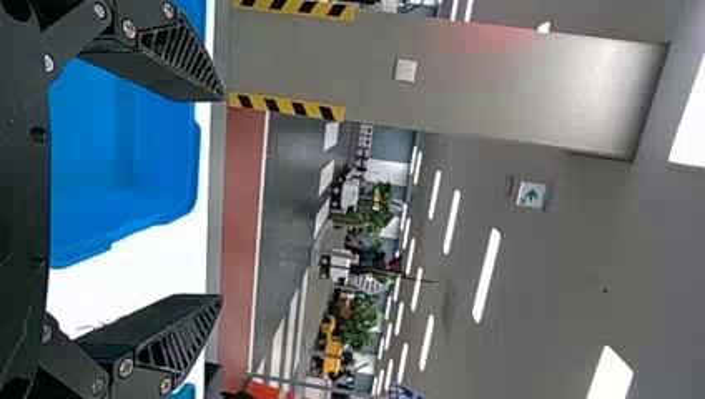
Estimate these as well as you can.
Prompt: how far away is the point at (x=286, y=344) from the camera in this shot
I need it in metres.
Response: 5.841

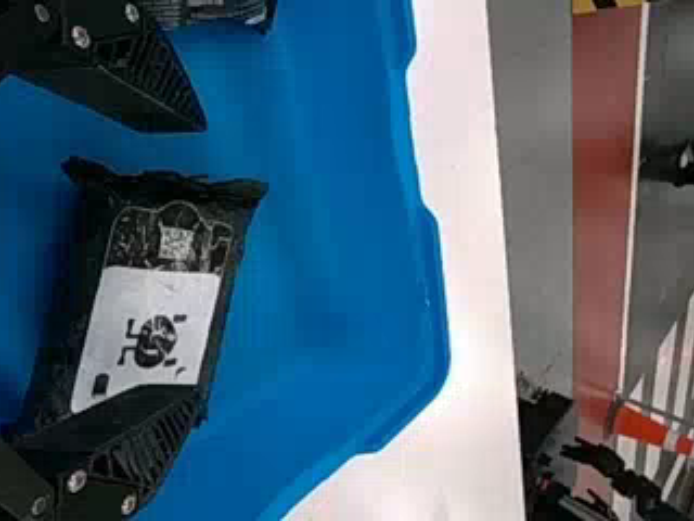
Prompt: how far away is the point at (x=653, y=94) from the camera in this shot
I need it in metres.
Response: 2.813

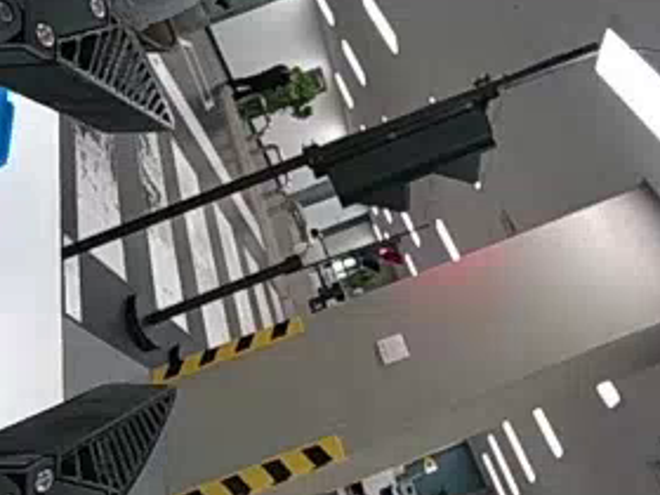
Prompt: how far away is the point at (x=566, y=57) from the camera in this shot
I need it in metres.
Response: 2.074

